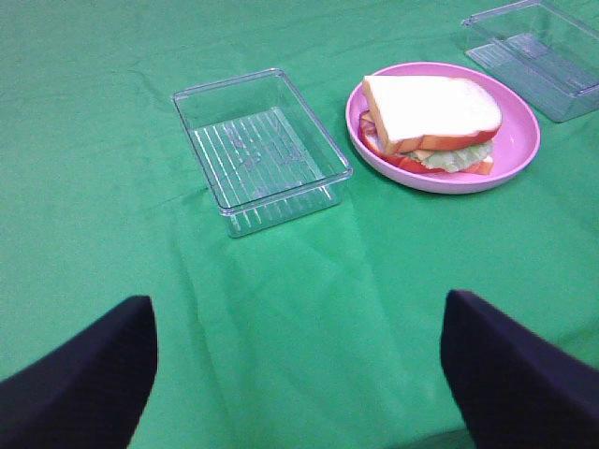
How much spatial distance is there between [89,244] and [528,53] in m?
0.618

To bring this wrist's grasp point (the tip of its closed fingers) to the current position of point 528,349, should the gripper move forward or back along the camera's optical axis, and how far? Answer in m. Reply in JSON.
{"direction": "back", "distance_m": 0.033}

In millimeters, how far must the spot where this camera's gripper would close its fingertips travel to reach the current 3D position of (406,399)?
268

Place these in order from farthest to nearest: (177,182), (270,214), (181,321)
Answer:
1. (177,182)
2. (270,214)
3. (181,321)

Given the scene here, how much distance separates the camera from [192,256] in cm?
43.0

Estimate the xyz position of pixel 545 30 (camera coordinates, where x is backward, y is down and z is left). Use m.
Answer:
(-0.677, -0.252, -0.359)

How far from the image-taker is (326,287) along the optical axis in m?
0.409

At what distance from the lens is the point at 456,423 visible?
0.338 meters

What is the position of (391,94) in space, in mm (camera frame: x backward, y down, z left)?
(-501, -119, -101)

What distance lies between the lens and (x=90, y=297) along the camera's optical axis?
402 millimetres

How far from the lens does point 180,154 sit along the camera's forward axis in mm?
520

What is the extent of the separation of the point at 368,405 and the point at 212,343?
13.0 cm

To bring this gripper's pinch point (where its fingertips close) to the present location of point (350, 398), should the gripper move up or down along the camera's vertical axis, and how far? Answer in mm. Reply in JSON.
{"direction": "down", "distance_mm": 114}

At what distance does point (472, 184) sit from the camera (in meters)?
0.459

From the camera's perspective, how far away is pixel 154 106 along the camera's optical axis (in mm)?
577

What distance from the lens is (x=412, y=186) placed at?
1.557 ft

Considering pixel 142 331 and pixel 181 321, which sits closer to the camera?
pixel 142 331

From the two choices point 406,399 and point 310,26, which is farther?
point 310,26

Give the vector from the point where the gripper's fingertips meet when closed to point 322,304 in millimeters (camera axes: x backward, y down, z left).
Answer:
(-278, 55, -21)

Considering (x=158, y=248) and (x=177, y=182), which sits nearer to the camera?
(x=158, y=248)

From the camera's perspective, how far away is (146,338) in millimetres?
112

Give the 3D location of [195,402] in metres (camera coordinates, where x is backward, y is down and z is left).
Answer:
(-0.345, 0.147, 0.076)

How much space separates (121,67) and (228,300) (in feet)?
1.303

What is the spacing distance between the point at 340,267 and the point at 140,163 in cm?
25.1

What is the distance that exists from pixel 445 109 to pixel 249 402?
0.342 metres

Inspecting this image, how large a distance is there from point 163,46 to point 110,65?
0.079 m

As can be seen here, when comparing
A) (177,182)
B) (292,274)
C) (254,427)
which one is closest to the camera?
(254,427)
